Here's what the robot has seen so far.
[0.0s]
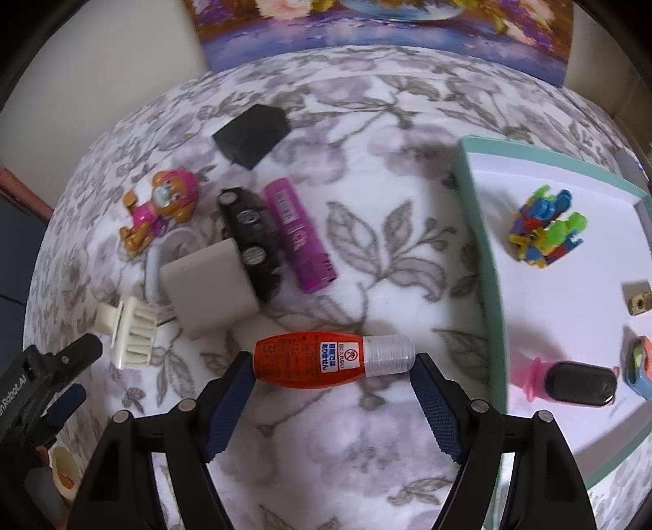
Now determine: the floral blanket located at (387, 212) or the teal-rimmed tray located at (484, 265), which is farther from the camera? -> The floral blanket
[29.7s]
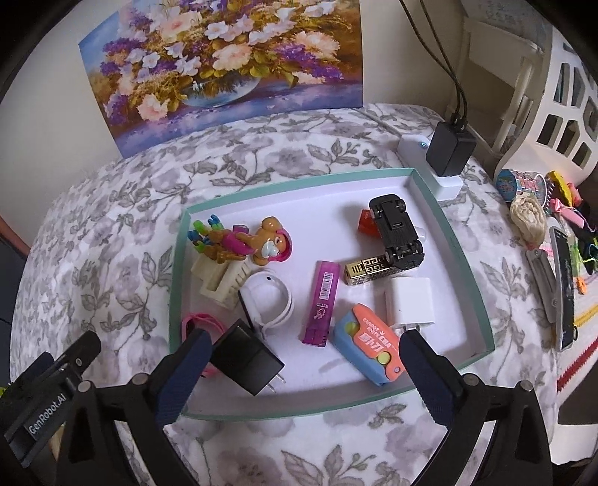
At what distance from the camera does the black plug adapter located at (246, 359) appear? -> 15.8 cm
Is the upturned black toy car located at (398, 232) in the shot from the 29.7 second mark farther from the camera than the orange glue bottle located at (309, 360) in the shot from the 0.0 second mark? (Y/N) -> Y
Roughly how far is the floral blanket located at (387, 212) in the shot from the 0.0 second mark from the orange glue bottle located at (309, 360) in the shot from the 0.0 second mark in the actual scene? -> 9.7 cm
